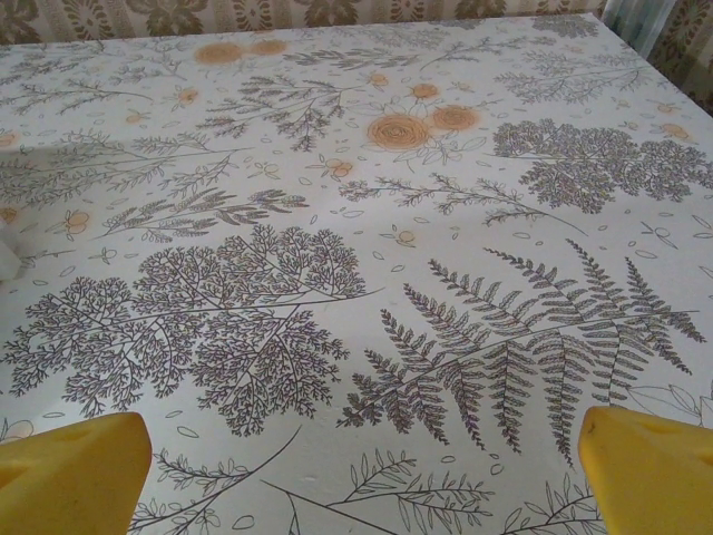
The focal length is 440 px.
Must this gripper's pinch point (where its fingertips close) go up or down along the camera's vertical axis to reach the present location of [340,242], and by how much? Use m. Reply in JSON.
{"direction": "up", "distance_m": 0.048}

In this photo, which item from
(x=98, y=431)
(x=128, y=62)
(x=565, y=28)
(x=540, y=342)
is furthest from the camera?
(x=565, y=28)

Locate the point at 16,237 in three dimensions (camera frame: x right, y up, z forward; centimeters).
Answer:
(-17.8, 1.5, 22.2)

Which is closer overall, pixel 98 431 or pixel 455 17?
pixel 98 431

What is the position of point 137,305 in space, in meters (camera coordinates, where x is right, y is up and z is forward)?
(-0.101, -0.018, 0.196)

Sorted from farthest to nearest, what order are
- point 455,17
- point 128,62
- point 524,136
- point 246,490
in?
1. point 455,17
2. point 128,62
3. point 524,136
4. point 246,490

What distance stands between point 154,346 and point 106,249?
0.227 feet

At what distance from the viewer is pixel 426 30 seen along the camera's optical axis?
38.2 cm

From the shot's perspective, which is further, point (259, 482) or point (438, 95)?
point (438, 95)

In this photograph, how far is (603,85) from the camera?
0.320 meters

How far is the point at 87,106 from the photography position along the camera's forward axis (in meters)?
0.305

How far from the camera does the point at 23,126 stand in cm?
28.9

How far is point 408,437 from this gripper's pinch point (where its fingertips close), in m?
0.072

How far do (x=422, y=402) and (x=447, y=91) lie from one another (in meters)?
0.236

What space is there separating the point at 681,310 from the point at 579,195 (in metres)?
0.080

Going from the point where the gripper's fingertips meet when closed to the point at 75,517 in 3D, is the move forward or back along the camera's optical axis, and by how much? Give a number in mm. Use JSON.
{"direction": "back", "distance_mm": 22}

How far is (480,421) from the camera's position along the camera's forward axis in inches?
6.36

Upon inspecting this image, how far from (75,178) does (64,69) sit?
0.150 metres

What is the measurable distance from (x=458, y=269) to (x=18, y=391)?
0.631ft

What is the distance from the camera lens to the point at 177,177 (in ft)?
0.832

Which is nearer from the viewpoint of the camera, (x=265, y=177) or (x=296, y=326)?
(x=296, y=326)

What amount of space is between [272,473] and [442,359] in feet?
0.256

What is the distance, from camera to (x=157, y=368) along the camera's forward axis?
0.578ft

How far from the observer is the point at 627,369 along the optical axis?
17.4 centimetres

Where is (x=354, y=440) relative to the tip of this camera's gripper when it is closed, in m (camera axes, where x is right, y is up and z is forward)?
(-0.003, -0.027, 0.064)

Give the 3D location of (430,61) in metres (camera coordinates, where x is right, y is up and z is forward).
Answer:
(0.056, 0.163, 0.344)

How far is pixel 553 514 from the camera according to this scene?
0.465ft
